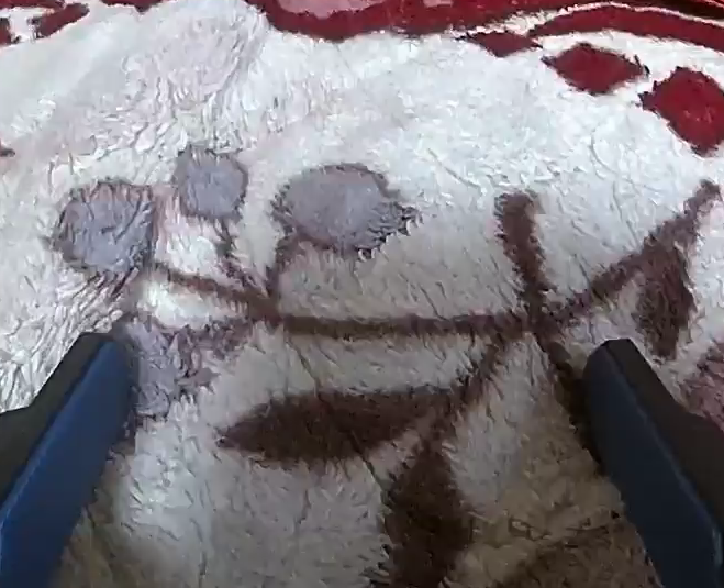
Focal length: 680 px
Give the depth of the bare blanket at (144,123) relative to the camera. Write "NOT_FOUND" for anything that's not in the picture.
14.6 cm
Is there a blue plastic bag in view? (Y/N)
N
